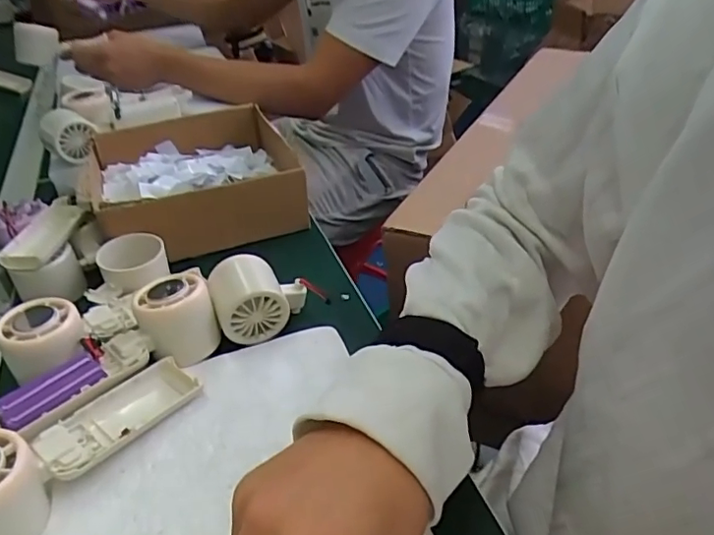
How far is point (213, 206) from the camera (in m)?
0.586
